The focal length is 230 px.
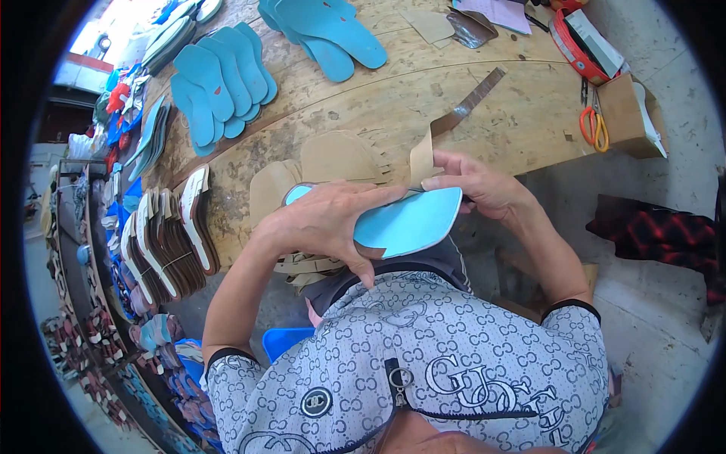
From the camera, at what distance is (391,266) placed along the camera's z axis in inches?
17.52

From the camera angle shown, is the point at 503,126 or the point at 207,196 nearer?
the point at 503,126

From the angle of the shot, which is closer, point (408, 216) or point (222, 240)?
point (408, 216)

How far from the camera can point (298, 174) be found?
1.232 feet

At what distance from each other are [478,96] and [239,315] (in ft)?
1.671

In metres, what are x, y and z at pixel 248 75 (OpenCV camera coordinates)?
(-0.261, -0.302, 0.336)

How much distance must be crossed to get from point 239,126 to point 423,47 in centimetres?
39.7

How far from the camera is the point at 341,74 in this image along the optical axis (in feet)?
1.162

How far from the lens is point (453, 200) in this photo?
7.88 inches

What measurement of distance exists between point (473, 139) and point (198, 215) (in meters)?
0.559

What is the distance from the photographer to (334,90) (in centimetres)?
36.9

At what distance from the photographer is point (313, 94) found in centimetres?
37.2

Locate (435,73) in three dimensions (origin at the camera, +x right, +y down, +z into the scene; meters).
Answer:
(0.105, -0.285, 0.354)

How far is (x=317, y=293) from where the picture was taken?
0.496 m

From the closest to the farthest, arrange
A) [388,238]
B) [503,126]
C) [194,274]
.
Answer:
[388,238] < [503,126] < [194,274]

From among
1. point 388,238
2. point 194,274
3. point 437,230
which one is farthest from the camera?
point 194,274

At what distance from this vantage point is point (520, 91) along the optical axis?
34.6 centimetres

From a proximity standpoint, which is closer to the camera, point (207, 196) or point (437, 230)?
point (437, 230)

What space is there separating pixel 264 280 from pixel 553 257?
36.0cm

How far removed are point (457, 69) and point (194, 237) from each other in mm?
635

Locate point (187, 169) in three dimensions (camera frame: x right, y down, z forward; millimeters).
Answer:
(-458, -139, 403)

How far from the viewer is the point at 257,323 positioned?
1.276m

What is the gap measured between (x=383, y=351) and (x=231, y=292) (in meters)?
0.178
